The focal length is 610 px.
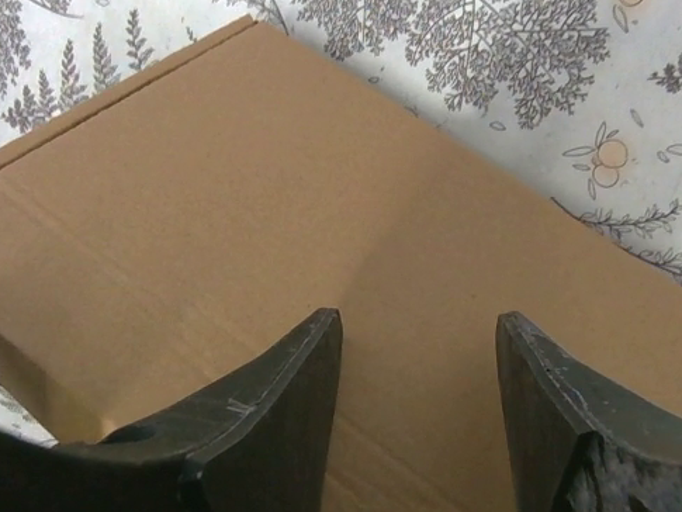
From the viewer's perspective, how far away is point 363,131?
0.20 metres

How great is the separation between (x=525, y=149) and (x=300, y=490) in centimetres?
14.9

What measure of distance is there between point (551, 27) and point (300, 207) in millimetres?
108

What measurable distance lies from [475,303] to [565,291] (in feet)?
0.10

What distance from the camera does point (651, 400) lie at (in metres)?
0.16

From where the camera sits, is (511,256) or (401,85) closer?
(511,256)

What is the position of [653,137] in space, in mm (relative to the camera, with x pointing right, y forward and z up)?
(104, 191, 40)

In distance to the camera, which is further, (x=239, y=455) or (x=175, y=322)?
(x=175, y=322)

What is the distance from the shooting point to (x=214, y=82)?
202mm

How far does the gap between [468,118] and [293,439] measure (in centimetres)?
15.1

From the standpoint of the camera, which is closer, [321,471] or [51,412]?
[321,471]

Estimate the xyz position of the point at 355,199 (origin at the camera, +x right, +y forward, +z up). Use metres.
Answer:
(0.005, 0.182, 0.017)

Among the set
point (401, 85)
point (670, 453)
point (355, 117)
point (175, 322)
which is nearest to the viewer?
point (670, 453)

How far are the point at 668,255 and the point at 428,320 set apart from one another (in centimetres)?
9.4

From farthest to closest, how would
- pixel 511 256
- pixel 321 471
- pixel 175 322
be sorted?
pixel 511 256, pixel 175 322, pixel 321 471

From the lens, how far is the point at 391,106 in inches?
8.18

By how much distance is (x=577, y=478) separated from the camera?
71mm

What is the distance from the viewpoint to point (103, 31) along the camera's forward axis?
27.7cm

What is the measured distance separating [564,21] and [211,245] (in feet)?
0.45

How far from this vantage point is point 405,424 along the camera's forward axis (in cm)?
14.6

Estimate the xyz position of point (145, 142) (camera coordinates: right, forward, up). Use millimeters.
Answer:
(-56, 184, 33)

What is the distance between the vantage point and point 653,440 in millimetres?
67

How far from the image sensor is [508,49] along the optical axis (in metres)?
0.21
